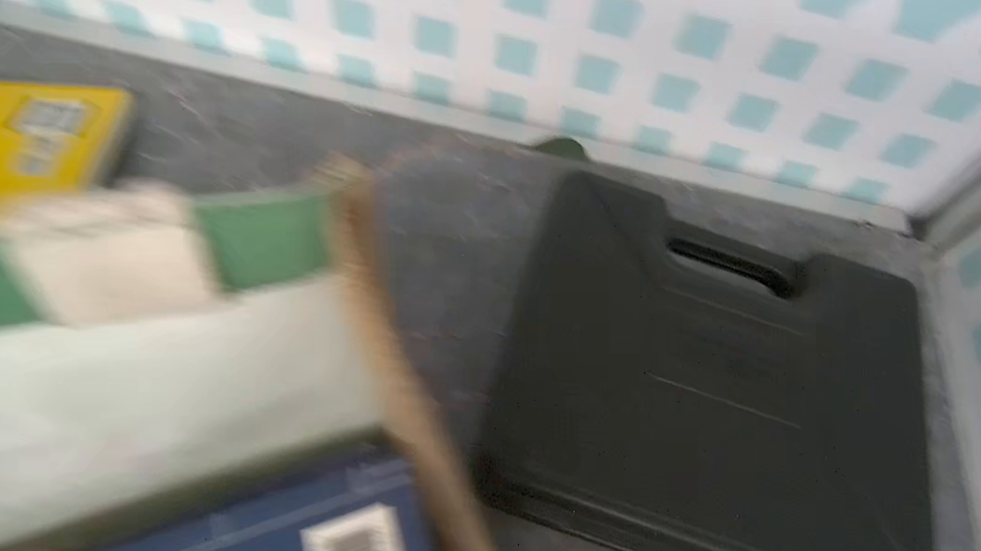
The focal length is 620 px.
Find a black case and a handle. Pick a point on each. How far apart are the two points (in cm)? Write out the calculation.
Black case: at (708, 411), depth: about 32.2 cm
Handle: at (738, 257), depth: about 39.4 cm
Offset in the image plane: about 8.7 cm
Depth offset = 39.4 - 32.2 = 7.2 cm
Distance = sqrt(offset in the image plane^2 + depth offset^2) = sqrt(8.7^2 + 7.2^2) = 11.3 cm
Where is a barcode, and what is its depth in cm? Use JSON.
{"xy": [358, 545], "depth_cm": 22.9}
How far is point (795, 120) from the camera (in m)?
0.461
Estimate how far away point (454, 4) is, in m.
0.427
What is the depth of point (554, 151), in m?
0.490
